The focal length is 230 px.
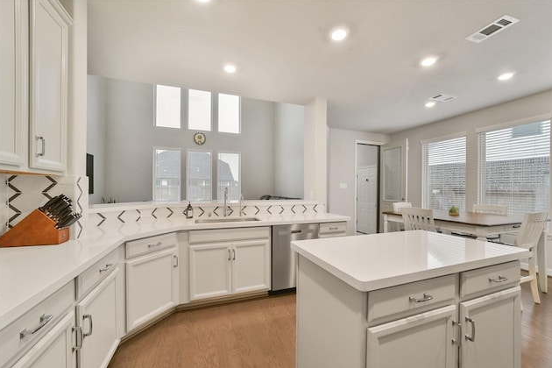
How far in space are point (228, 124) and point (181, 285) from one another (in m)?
6.25

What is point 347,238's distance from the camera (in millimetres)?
1477

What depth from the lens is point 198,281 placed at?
2267 millimetres

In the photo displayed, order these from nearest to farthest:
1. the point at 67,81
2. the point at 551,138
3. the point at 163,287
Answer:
the point at 67,81, the point at 163,287, the point at 551,138

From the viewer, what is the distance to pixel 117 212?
2215 millimetres

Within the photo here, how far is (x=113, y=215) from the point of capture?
2.18 meters

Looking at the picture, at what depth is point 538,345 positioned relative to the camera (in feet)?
5.81

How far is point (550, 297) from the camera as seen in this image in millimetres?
2533

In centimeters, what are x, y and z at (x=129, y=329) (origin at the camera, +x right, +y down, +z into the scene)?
(-109, 108, 173)

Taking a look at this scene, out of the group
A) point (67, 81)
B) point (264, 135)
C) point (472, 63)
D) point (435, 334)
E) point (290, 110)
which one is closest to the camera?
point (435, 334)

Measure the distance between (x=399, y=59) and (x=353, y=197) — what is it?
333cm

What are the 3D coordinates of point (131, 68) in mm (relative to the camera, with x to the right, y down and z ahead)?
(-1548, -1235, 2519)

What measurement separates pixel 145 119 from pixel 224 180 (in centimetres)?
284

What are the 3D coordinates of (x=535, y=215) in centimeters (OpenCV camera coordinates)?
(260, 31, 235)

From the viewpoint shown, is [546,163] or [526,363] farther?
[546,163]

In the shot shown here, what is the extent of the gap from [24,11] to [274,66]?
6.08 feet

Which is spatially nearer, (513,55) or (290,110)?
(513,55)

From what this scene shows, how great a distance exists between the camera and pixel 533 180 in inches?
130

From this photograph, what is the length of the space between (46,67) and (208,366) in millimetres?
2088

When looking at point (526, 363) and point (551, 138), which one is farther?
point (551, 138)

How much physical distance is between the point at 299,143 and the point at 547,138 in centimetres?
430

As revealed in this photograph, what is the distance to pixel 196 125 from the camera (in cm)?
734

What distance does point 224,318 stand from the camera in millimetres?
2172
